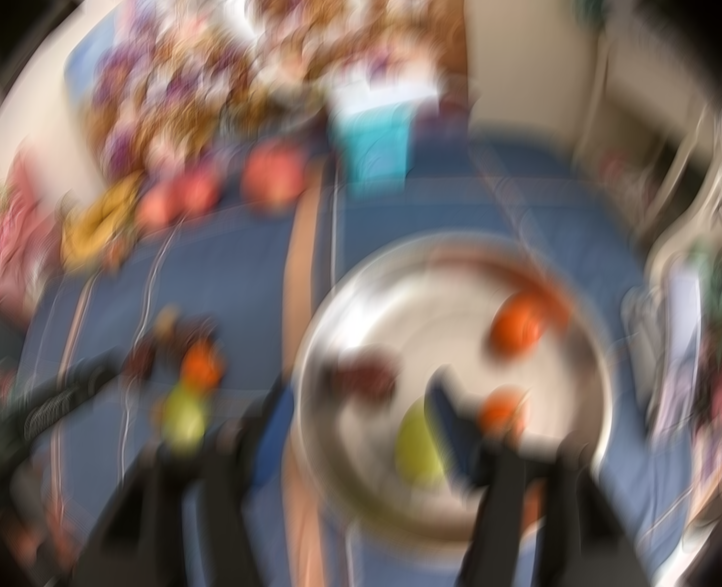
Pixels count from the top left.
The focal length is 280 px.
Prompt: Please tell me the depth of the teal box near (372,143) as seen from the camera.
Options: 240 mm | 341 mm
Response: 240 mm

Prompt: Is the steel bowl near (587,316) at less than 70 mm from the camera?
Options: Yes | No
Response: No

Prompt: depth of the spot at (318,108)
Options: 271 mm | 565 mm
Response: 271 mm

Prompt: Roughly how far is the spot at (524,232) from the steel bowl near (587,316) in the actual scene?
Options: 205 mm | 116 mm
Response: 116 mm

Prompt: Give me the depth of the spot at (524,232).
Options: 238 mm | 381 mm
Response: 238 mm

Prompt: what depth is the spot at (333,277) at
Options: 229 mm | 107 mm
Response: 229 mm

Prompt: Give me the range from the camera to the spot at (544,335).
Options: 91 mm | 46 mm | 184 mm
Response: 184 mm

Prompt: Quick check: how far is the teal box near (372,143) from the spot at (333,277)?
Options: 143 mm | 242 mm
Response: 143 mm

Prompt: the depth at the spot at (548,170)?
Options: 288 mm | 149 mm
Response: 288 mm

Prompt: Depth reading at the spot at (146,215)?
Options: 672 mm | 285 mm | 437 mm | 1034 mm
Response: 285 mm

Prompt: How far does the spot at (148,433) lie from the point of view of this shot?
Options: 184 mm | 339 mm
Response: 184 mm

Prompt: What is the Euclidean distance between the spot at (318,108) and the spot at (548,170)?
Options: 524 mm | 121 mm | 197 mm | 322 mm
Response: 322 mm

